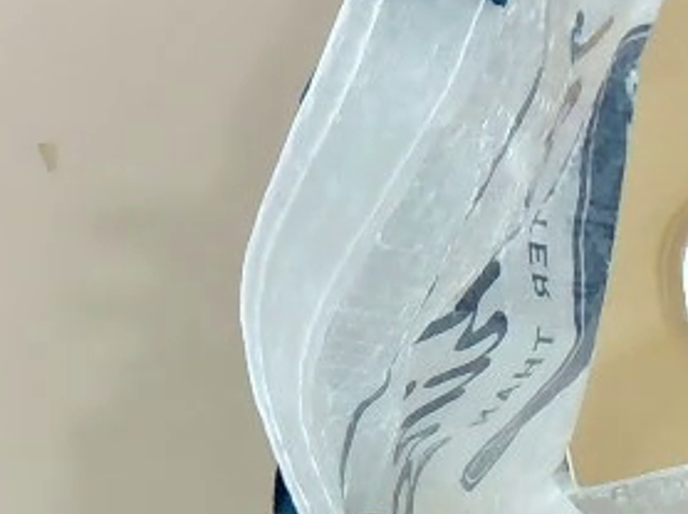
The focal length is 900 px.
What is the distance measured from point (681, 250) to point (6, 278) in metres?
0.278

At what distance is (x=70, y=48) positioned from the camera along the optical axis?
1.192ft

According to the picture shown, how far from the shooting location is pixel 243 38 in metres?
0.362

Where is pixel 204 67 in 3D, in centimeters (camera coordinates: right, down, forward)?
(-5.7, -7.9, 36.2)

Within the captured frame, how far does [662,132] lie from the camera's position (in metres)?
0.342

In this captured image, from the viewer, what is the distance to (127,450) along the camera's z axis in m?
0.366

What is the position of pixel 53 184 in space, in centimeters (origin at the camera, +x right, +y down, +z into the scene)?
(-12.2, -3.3, 36.5)

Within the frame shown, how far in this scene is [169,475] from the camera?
1.200 feet

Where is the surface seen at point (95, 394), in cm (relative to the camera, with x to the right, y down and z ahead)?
(-10.5, 5.7, 36.6)

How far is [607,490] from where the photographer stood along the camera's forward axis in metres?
0.353

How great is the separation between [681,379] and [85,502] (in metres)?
0.257

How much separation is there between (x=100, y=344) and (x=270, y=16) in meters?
0.154

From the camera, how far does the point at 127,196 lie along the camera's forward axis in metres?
0.364

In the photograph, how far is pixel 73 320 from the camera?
0.365 meters

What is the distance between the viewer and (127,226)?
364 millimetres
